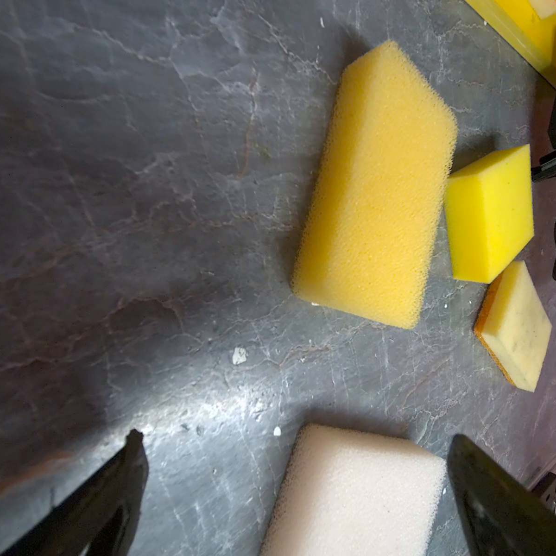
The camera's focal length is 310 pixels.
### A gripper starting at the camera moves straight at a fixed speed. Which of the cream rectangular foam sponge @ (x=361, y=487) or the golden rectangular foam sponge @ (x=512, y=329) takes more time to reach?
the golden rectangular foam sponge

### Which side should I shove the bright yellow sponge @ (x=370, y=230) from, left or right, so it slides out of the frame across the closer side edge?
left

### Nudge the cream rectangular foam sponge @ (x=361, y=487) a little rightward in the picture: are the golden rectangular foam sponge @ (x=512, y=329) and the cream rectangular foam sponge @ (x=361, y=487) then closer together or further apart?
closer together

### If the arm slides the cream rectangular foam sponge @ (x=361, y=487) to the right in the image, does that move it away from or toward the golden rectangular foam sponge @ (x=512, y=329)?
toward

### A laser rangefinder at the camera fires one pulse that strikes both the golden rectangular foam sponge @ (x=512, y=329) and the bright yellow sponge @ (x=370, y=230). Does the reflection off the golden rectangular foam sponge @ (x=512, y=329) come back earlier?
no

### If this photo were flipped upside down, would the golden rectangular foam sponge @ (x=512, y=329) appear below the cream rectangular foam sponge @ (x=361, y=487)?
yes

